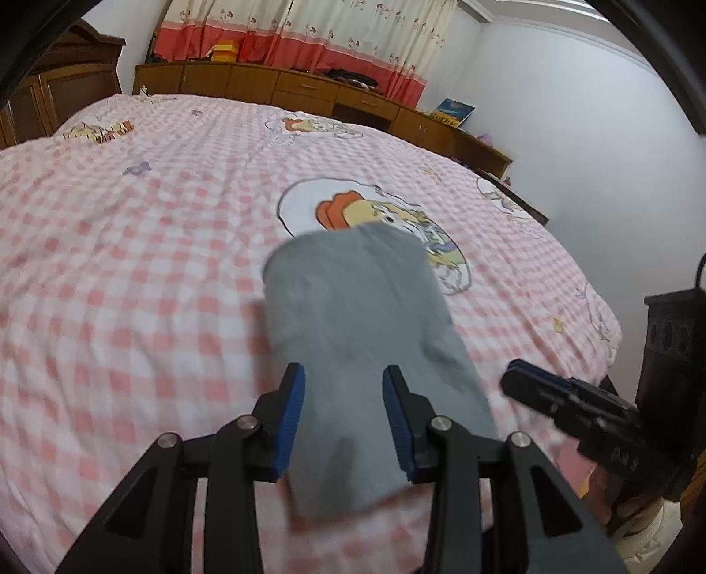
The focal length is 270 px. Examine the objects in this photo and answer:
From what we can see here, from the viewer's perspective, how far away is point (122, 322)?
158 millimetres

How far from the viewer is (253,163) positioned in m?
0.412

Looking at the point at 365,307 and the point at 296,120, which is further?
the point at 296,120

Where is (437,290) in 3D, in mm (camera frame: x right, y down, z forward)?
(84, -9, 228)

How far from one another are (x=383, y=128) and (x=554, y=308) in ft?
7.725

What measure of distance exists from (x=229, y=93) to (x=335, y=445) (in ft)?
7.563

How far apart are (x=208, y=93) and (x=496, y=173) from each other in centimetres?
255.3

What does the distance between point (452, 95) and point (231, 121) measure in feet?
9.913

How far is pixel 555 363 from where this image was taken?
30.6 centimetres

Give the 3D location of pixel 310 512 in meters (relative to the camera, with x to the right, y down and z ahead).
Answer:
(-0.018, 0.127, 0.125)

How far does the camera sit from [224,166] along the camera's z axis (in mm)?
364

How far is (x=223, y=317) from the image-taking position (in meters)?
0.197

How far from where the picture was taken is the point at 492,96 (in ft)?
6.103

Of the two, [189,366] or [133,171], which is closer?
[189,366]

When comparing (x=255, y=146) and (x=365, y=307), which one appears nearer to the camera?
(x=365, y=307)

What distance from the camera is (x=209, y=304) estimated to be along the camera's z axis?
0.646 feet

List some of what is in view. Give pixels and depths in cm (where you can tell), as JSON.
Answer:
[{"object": "bed cover", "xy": [133, 265], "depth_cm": 20.0}, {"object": "grey pants", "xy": [353, 327], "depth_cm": 18.6}, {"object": "dark stand", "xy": [671, 353]}]

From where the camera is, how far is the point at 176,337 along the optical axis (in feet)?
0.555
